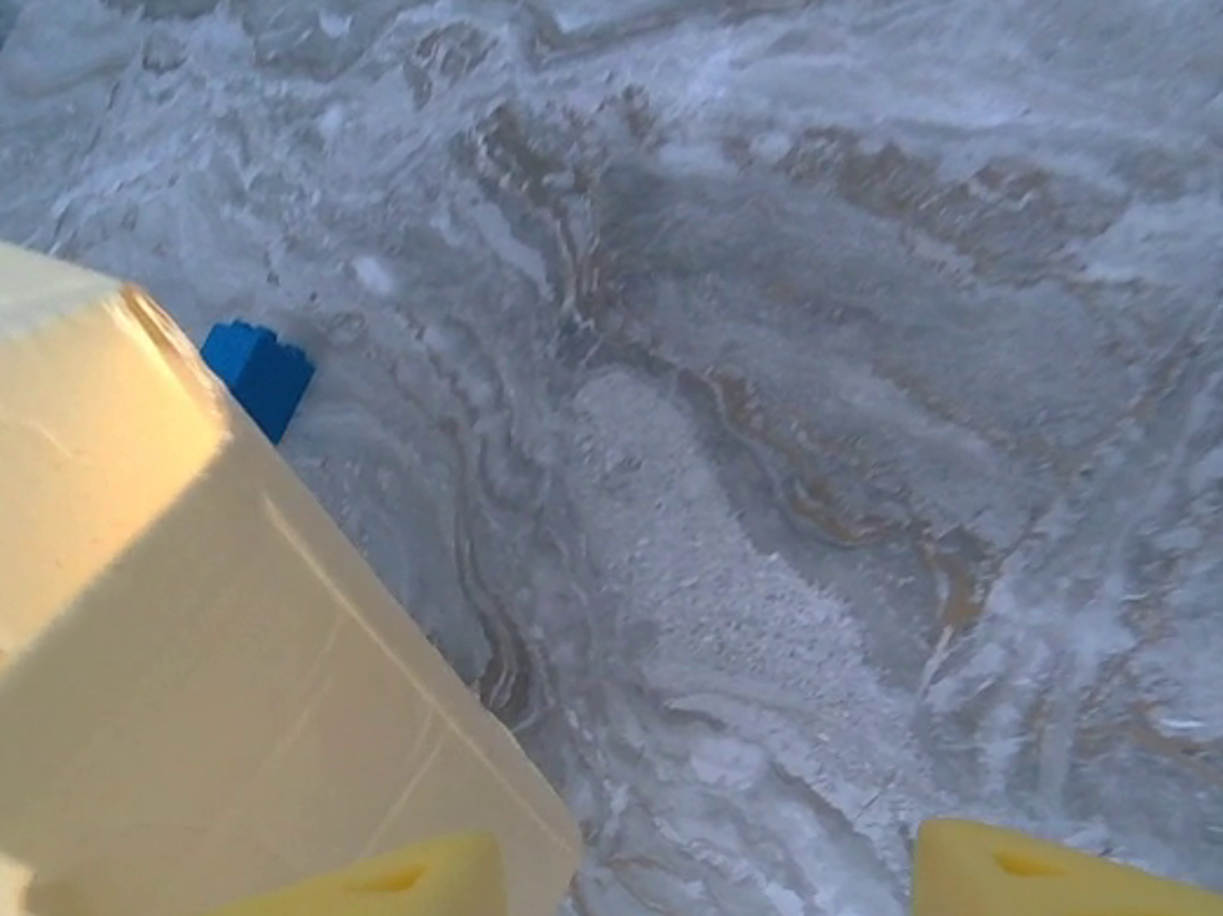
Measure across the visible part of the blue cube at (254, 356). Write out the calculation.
Real size ≈ 4.3 cm
Edge pixels: (228, 324), (296, 407)
Size in pixels = √((296 - 228)² + (407 - 324)²) = 107 px
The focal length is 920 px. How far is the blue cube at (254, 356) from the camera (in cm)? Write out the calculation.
Distance = focal length × real size / size in pixels = 920 × 4.3 / 107 = 37.0 cm
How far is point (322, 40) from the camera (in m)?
0.487
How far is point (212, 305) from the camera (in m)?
0.449
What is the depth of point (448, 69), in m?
0.437
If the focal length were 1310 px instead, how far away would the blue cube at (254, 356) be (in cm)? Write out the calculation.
Distance = focal length × real size / size in pixels = 1310 × 4.3 / 107 = 52.6 cm
